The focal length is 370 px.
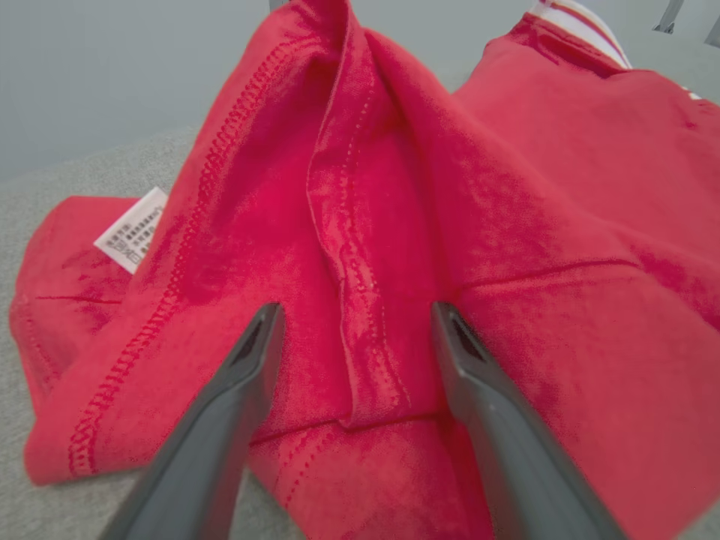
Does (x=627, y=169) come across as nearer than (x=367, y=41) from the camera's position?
No

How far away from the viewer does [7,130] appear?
395 millimetres

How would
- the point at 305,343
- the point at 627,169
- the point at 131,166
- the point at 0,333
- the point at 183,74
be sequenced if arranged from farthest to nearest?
the point at 183,74, the point at 131,166, the point at 627,169, the point at 0,333, the point at 305,343

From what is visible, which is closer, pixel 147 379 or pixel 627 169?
pixel 147 379

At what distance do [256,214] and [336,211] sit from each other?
1.02 inches

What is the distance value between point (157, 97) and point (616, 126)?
1.644 ft

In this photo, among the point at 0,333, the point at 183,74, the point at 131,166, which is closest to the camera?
the point at 0,333

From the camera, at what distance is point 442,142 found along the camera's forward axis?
10.1 centimetres

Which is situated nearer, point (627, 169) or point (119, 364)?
point (119, 364)

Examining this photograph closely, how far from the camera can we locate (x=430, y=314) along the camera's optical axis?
9.9cm

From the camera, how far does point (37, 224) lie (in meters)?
0.187

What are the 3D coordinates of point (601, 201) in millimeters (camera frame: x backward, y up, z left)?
(-148, 28, -99)

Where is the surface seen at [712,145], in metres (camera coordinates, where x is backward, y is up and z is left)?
(-0.176, 0.063, -0.178)

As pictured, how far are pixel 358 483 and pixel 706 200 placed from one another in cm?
19.4

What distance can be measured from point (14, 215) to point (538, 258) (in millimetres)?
257

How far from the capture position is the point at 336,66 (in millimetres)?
114

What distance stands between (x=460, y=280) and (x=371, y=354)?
0.099 feet

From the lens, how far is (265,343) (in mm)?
87

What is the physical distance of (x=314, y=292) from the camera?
11.4cm

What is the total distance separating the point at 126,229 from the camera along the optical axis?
112 mm

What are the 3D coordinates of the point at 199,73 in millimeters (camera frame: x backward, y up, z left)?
(-472, 254, 208)

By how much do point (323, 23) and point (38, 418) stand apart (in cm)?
13.8

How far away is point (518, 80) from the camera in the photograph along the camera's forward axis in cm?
18.0
